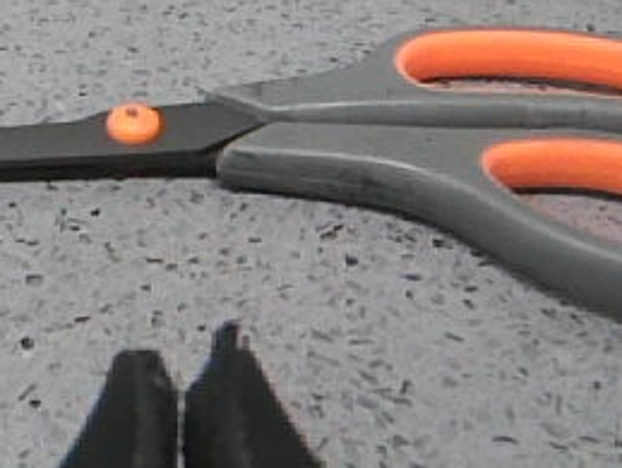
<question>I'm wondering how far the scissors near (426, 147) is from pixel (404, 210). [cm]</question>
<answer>About 1.2 cm.</answer>
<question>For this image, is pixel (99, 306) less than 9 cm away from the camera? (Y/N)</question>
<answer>N.</answer>
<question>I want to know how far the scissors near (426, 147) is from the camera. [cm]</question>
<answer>About 22.0 cm.</answer>
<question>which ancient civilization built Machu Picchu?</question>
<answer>The Inca</answer>
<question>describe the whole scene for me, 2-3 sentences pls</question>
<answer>A pair of scissors with grey and orange handles and dark blades lies on a speckled grey surface, running off both sides of the frame. The two black tips of the gripper poke in from the bottom edge. Nothing else is on the visible part of the surface.</answer>
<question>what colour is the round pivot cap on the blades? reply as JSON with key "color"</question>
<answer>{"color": "orange"}</answer>
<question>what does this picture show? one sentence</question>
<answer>A close-up wrist-camera view of scissors lying on a speckled grey surface, with black gripper tips at the bottom.</answer>
